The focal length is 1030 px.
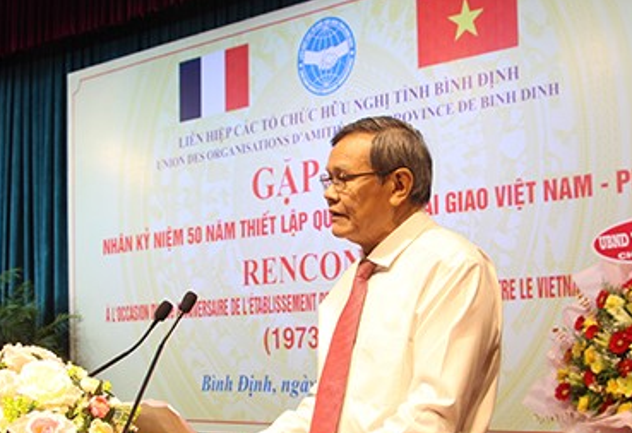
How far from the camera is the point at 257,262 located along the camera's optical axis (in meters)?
5.14

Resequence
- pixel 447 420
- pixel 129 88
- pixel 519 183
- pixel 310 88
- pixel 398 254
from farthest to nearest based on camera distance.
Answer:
1. pixel 129 88
2. pixel 310 88
3. pixel 519 183
4. pixel 398 254
5. pixel 447 420

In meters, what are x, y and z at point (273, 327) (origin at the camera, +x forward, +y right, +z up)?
(5.02, -0.21, -0.54)

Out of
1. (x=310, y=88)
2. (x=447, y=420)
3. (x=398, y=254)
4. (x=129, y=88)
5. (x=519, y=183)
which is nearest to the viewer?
(x=447, y=420)

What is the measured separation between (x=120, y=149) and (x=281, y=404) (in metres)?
1.90

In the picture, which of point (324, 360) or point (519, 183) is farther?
point (519, 183)

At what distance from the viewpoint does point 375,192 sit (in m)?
2.02

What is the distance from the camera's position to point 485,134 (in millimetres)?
4263

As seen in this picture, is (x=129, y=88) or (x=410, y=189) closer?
(x=410, y=189)

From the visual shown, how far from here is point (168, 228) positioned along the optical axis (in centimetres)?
564

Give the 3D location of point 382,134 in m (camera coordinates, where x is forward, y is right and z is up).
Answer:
(2.03, 0.13, 0.16)

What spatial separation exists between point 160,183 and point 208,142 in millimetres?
419

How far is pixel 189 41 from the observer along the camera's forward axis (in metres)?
5.68

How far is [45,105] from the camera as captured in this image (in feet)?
21.9

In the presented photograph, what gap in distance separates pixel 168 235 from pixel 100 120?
959 mm

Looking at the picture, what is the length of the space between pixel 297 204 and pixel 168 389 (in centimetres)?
132

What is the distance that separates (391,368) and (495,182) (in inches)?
97.0

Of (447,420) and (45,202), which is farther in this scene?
(45,202)

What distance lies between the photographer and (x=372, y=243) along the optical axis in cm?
206

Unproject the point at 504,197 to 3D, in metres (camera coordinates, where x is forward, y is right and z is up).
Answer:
(4.18, 0.77, 0.08)

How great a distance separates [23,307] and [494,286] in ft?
15.9

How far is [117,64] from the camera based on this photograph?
607 cm

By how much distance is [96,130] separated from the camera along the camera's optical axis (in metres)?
6.15
